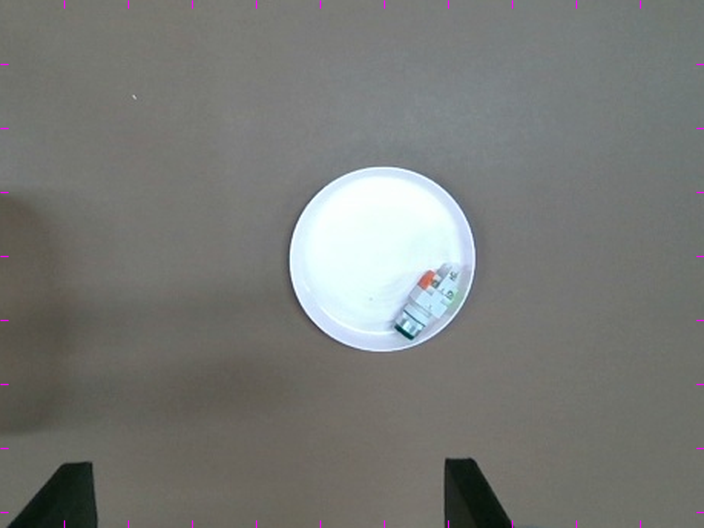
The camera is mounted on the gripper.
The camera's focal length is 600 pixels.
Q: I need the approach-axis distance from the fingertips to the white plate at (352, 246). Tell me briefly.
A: About 444 millimeters.
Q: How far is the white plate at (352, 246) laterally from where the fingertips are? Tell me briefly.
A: About 59 millimeters to the right.
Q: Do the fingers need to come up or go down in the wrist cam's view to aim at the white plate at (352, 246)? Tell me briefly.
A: The gripper should go up.
